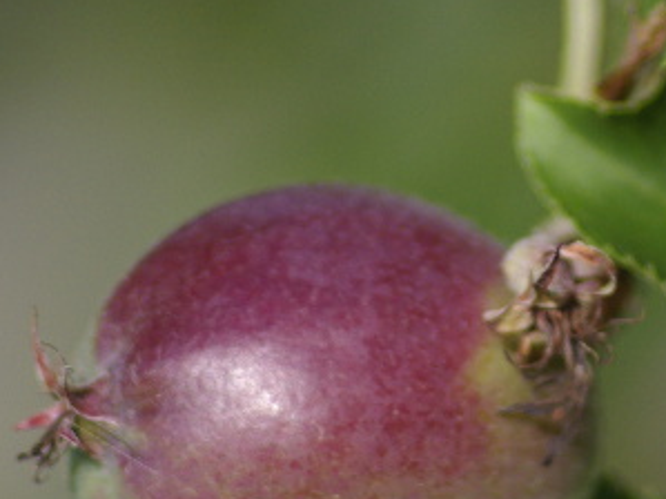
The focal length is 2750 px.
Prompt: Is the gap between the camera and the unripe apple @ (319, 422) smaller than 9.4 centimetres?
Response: no

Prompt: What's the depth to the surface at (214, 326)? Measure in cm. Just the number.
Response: 15.1

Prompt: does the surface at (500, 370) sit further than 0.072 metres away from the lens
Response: yes

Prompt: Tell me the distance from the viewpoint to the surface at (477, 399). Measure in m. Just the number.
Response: 0.153

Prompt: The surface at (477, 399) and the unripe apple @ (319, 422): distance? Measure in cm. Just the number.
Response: 0.9

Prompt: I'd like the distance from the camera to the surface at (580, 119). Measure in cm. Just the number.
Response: 15.7

